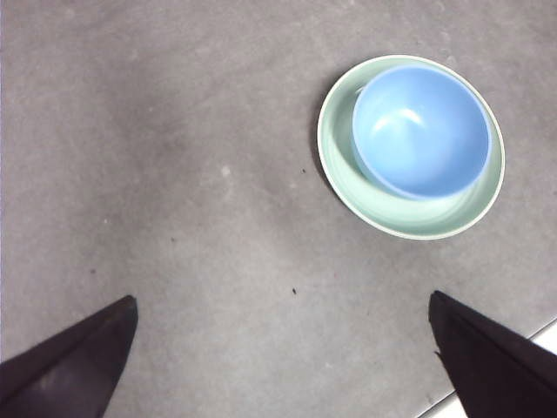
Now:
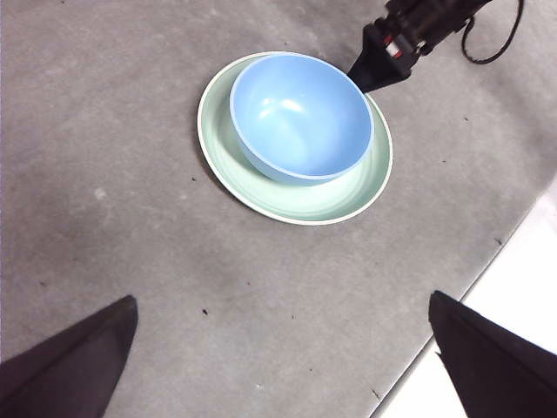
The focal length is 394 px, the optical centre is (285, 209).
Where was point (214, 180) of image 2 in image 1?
[321, 175]
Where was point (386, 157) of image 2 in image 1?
[495, 181]
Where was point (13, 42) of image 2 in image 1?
[171, 16]
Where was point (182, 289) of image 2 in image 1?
[279, 268]
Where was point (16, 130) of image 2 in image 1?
[166, 102]
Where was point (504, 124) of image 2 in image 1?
out of view
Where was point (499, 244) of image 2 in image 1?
out of view
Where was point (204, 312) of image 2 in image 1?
[294, 291]
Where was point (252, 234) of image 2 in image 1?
[347, 232]
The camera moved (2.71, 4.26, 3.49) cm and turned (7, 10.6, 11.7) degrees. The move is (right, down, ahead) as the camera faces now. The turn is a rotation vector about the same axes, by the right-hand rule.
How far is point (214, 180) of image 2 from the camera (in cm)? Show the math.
In image 1: (321, 175)
Lens distortion: small
Corrected for the turn = (321, 175) rotated by (-7, -10.6, -11.7) degrees = (246, 224)
Disparity in y = 224 - 180 = 44 px
Pixels from centre = 224 - 209 = 15 px
Depth = (focal length * move down - pixels from centre * move ahead) / disparity = (394 * 4.26 - 15 * 3.49) / 44 = (1678.44 - 52.35) / 44 = 1626.09 / 44 = 37.0 cm
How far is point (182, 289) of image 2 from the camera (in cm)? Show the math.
In image 1: (279, 268)
Lens distortion: small
Corrected for the turn = (279, 268) rotated by (-7, -10.6, -11.7) degrees = (222, 327)
Disparity in x = 222 - 182 = 40 px
Pixels from centre = 222 - 285 = -63 px
Depth = (focal length * move right - pixels from centre * move ahead) / disparity = (394 * 2.71 - (-63) * 3.49) / 40 = (1067.74 - (-219.87)) / 40 = 1287.61 / 40 = 32.2 cm
